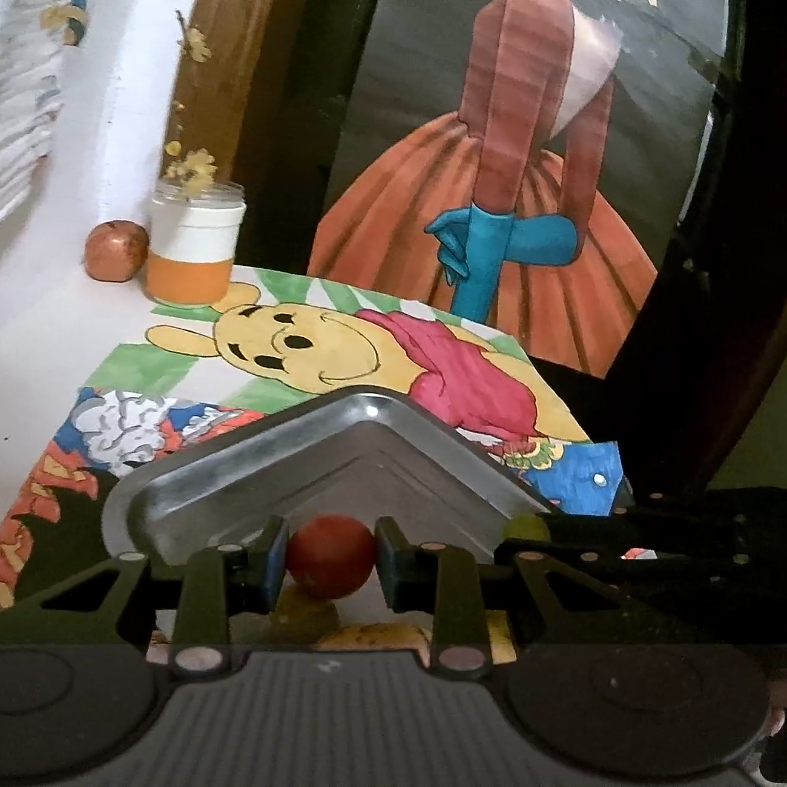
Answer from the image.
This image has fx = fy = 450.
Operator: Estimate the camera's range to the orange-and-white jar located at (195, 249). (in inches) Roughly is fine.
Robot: 13 inches
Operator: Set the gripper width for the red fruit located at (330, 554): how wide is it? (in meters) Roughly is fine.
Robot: 0.03 meters
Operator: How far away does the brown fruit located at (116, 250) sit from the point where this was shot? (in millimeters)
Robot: 362 millimeters
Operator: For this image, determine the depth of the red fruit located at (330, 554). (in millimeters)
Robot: 146 millimeters
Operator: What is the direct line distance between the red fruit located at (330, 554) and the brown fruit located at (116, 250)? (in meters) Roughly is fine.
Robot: 0.36 meters
